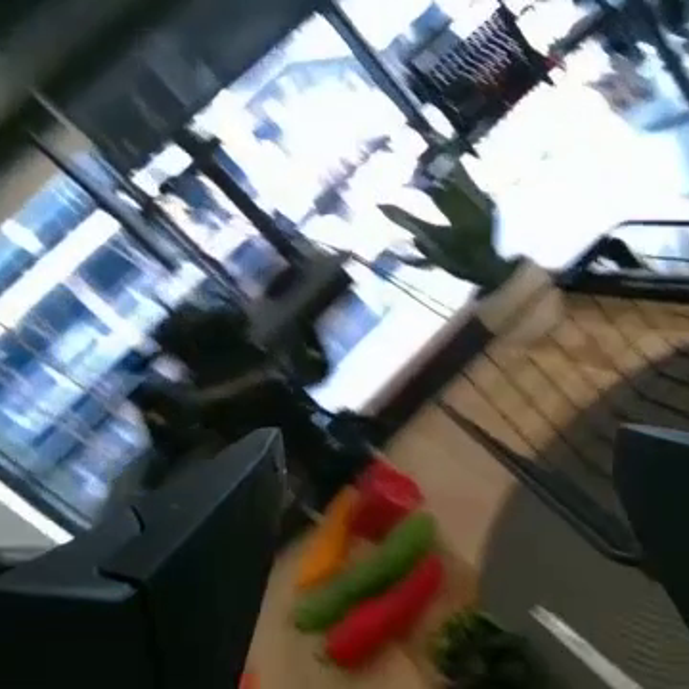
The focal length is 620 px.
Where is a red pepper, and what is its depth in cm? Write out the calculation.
Pixel: (379, 621)
Edges: (329, 657), (443, 576)
Size in the image = sqrt((443 - 329)^2 + (657 - 576)^2) = 140 px
Actual size ≈ 11.7 cm
Depth = focal length * actual size / size in the image = 620 * 11.7 / 140 = 51.8 cm
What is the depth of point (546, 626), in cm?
42.8
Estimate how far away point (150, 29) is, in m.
3.010
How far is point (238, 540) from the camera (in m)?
0.081
